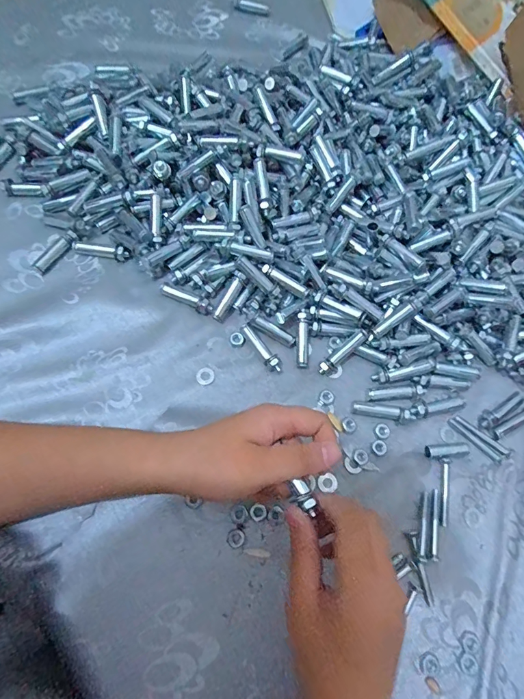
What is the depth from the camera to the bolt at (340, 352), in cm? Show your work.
Opposite edges: (320, 373), (365, 331)
Physical span parallel to the image plane: about 5.8 cm
Apparent span = sqrt((365 - 320)^2 + (373 - 331)^2) = 62 px
Focal length: about 390 px
Distance from the camera = focal length * physical span / apparent span = 390 * 5.8 / 62 = 36.5 cm
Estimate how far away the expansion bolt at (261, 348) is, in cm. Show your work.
Opposite edges: (242, 325), (280, 371)
Physical span parallel to the image plane: about 5.5 cm
Apparent span = sqrt((280 - 242)^2 + (371 - 325)^2) = 60 px
Distance from the camera = focal length * physical span / apparent span = 390 * 5.5 / 60 = 35.8 cm
